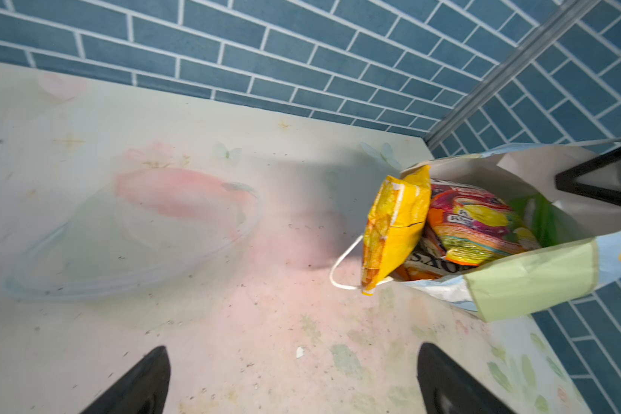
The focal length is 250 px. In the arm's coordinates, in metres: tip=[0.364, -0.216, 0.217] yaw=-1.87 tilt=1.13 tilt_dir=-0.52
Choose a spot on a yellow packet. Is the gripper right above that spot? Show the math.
Yellow packet: at (398, 213)
Spot straight below the gripper: (199, 386)
Error right in the picture ~ 0.139 m
Error up in the picture ~ 0.127 m
Picture right, in the arm's axes = (cos(yaw), sin(yaw)) = (cos(-1.87), sin(-1.87)) = (-0.295, -0.956)
Picture up, in the arm's axes = (-sin(yaw), cos(yaw)) = (0.956, -0.295)
Move = error right * picture right + error up * picture up = 0.139 * (-0.295, -0.956) + 0.127 * (0.956, -0.295) = (0.080, -0.170) m
Target = tip + move = (0.364, -0.216) + (0.080, -0.170) = (0.444, -0.386) m
Distance to move = sqrt(0.080**2 + (-0.170)**2) = 0.188 m
Lined up (within 0.02 m)? 0.188 >= 0.02, so no
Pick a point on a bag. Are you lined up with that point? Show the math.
Bag: at (575, 263)
Spot straight below the gripper: (199, 386)
Error right in the picture ~ 0.240 m
Error up in the picture ~ 0.069 m
Picture right, in the arm's axes = (cos(yaw), sin(yaw)) = (cos(-1.87), sin(-1.87)) = (-0.295, -0.956)
Picture up, in the arm's axes = (-sin(yaw), cos(yaw)) = (0.956, -0.295)
Move = error right * picture right + error up * picture up = 0.240 * (-0.295, -0.956) + 0.069 * (0.956, -0.295) = (-0.005, -0.250) m
Target = tip + move = (0.364, -0.216) + (-0.005, -0.250) = (0.359, -0.466) m
Distance to move = sqrt((-0.005)**2 + (-0.250)**2) = 0.250 m
Lined up (within 0.02 m)? 0.250 >= 0.02, so no
